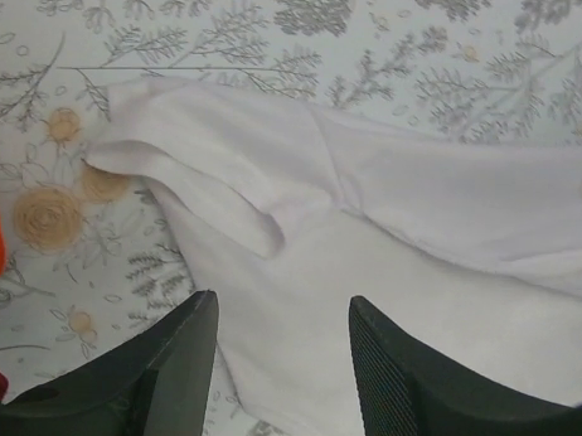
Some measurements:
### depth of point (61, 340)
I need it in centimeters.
About 29.3 cm.

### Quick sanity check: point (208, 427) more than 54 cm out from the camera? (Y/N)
N.

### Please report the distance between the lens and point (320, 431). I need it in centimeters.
About 32.3 cm from the camera.

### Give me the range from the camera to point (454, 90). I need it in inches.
The depth is 13.3 in.

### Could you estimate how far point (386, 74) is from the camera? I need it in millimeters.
It's roughly 328 mm from the lens.

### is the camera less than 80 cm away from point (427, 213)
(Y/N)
Y.

